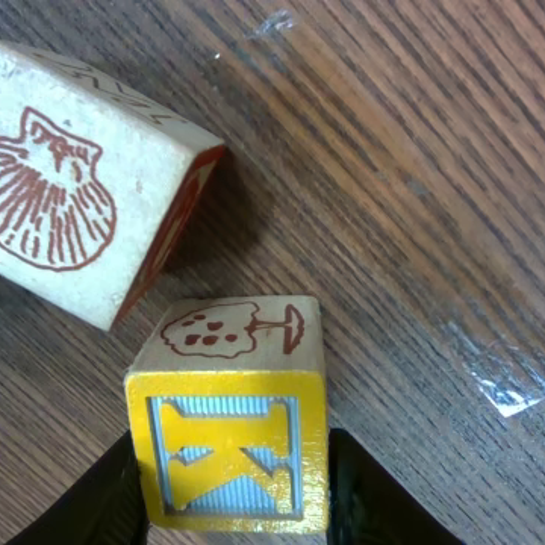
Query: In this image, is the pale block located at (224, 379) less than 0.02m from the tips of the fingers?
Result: No
